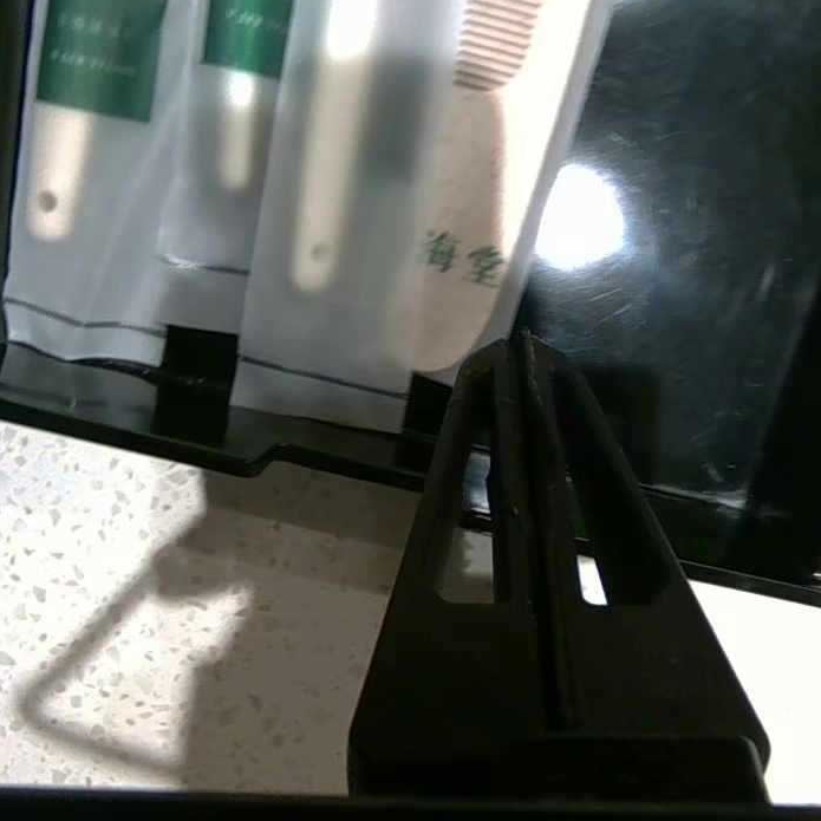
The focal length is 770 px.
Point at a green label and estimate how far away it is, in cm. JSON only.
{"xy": [103, 37], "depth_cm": 17.0}
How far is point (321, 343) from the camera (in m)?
0.186
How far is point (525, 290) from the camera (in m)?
0.192
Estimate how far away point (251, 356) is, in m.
0.186
